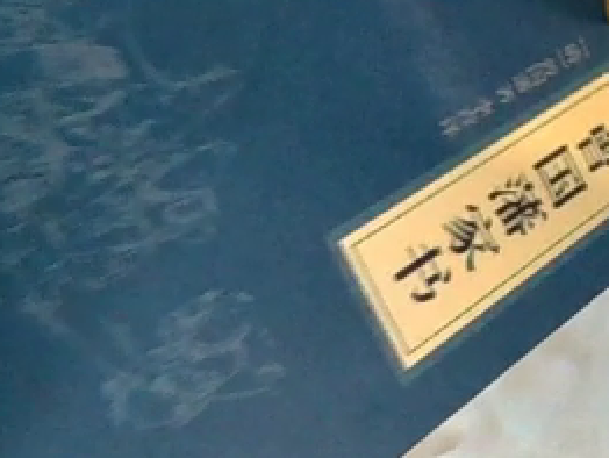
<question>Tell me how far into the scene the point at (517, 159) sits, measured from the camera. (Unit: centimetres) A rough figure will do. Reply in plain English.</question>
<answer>The distance between the lens and the point at (517, 159) is 21 centimetres.</answer>
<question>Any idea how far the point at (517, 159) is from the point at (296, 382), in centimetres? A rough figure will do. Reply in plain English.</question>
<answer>Going straight from the point at (517, 159) to the point at (296, 382) covers 8 centimetres.</answer>
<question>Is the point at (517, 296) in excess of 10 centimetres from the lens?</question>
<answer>Yes</answer>
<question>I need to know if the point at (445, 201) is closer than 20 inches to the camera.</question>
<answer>Yes</answer>
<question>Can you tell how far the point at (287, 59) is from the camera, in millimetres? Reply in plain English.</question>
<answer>Measured from the camera, the point at (287, 59) is 184 millimetres away.</answer>
